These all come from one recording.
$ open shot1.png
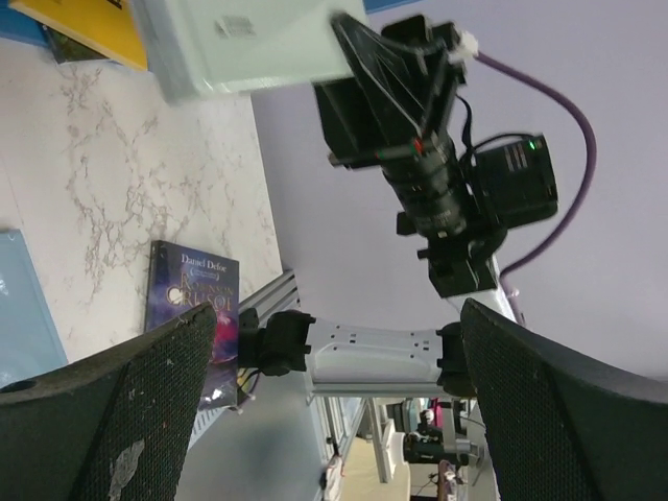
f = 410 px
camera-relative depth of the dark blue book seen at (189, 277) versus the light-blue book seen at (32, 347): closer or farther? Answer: farther
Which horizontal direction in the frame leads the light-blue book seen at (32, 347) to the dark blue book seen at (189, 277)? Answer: right
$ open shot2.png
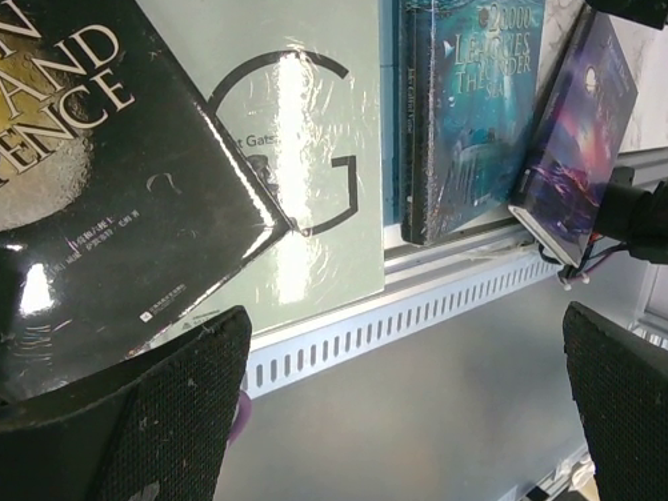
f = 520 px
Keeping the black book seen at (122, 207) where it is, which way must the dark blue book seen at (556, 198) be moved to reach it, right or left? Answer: left
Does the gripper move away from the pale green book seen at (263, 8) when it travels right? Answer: yep
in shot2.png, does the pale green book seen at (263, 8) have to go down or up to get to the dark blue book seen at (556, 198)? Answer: down
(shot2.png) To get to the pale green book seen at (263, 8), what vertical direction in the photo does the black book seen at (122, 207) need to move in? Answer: up
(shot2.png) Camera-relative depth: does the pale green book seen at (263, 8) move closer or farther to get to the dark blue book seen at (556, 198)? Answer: farther
